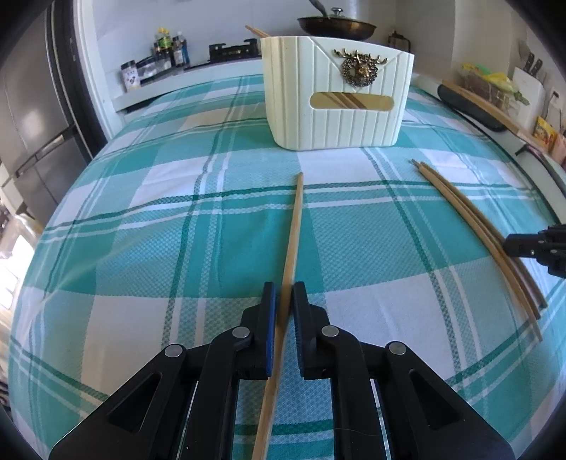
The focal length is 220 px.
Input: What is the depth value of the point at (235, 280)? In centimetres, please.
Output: 13 cm.
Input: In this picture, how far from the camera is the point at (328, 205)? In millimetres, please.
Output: 172 mm.
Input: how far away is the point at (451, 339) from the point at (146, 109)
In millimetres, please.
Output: 701 mm.
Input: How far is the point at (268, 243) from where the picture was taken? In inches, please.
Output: 6 in.
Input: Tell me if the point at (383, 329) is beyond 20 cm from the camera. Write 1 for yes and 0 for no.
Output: 0
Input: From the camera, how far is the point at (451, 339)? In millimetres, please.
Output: 95 mm.
